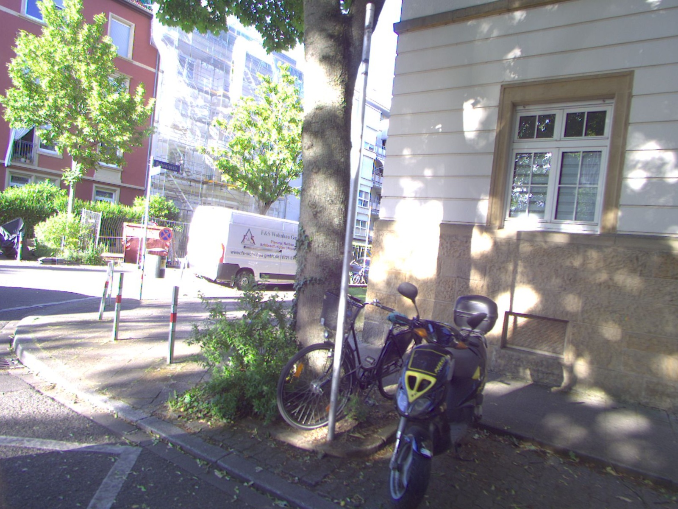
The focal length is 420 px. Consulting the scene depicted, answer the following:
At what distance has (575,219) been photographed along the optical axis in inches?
220

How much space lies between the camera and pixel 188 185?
29889 millimetres

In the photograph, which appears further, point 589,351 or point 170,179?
point 170,179

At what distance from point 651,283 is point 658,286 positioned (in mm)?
79

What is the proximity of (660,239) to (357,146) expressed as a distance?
13.3ft

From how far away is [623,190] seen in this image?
513 cm

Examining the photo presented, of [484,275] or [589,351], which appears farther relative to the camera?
[484,275]

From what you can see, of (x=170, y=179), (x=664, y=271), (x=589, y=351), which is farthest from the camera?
(x=170, y=179)

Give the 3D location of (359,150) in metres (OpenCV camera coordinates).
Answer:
(0.16, -0.77, 3.24)

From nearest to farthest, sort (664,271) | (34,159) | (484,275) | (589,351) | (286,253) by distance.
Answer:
(664,271) < (589,351) < (484,275) < (286,253) < (34,159)

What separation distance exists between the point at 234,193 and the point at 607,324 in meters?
29.5

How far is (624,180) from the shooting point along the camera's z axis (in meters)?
5.13

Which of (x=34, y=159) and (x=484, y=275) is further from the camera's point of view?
(x=34, y=159)

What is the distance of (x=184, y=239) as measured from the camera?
25258 millimetres

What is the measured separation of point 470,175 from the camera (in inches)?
243

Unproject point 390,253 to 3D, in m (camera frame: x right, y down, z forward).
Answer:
(0.83, -0.01, 6.76)

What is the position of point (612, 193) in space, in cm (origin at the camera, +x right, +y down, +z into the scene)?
(345, -74, 520)

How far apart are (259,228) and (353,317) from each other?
10691 millimetres

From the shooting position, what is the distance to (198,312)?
27.6ft

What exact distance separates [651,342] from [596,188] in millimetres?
2000

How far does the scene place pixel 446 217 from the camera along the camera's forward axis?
6.36 metres

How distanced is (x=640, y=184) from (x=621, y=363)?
6.99ft

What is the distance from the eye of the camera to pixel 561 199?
577cm
